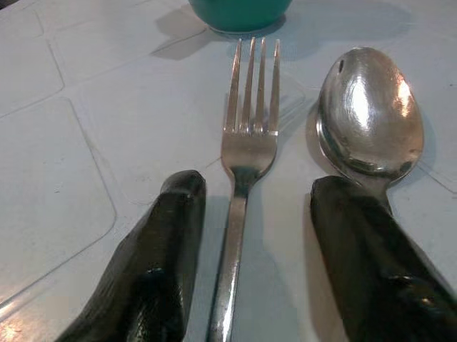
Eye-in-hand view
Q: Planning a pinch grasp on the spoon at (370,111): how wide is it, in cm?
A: About 4.9 centimeters, judging by the image.
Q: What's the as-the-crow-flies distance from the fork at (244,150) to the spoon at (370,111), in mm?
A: Approximately 51 millimeters.
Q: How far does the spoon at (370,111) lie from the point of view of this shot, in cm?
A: 11.1 centimeters or so.
